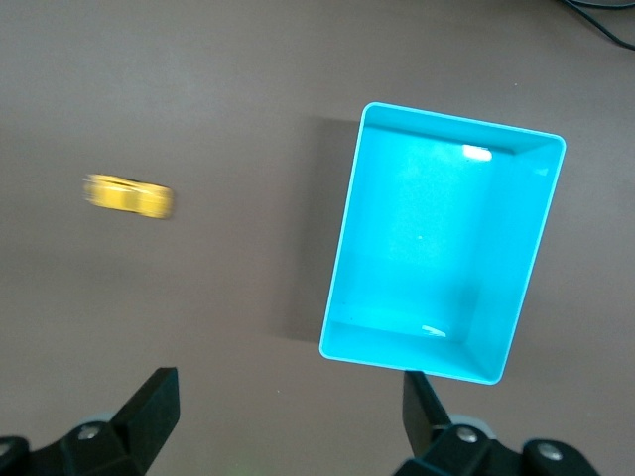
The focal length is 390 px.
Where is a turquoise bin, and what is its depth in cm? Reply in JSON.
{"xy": [450, 193], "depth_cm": 55.5}
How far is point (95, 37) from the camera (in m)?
0.523
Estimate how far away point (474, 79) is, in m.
0.527
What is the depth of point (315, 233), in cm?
56.8
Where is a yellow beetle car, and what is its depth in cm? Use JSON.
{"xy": [151, 200], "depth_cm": 55.9}
